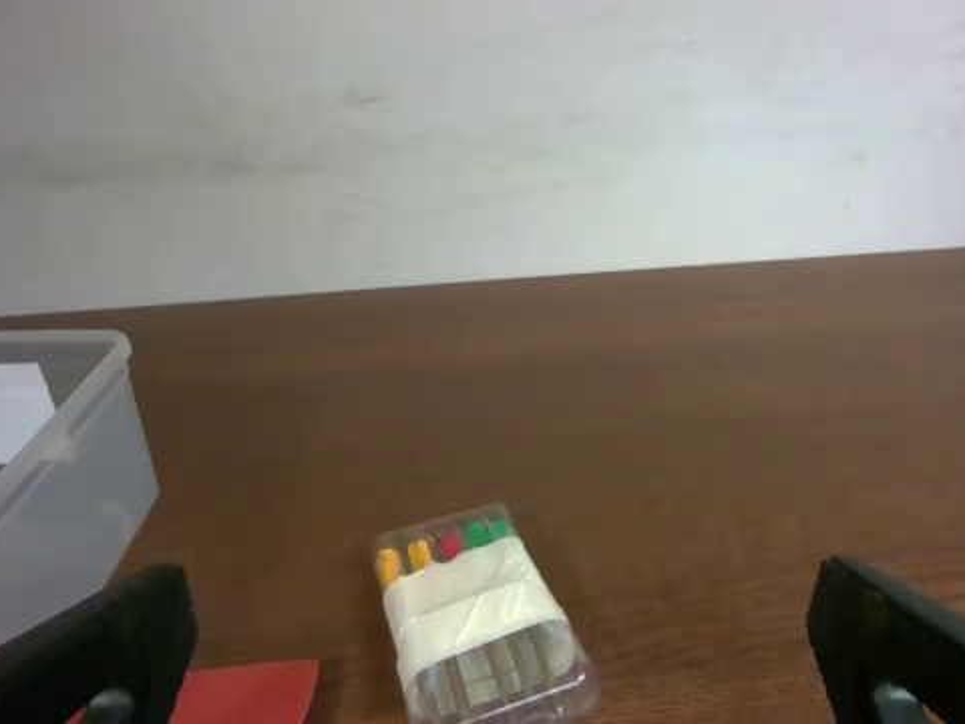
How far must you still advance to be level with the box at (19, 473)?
For the fingertips to be even with the box at (19, 473), the arm must advance 5.0 inches.
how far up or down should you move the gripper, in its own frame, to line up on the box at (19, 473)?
The gripper's vertical error to the box at (19, 473), expressed in its own frame, is 2.8 inches down.
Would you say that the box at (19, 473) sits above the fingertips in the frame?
Yes.
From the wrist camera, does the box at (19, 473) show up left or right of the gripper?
With the gripper as reference, the box at (19, 473) sits to the left.
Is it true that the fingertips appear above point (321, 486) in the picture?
No.
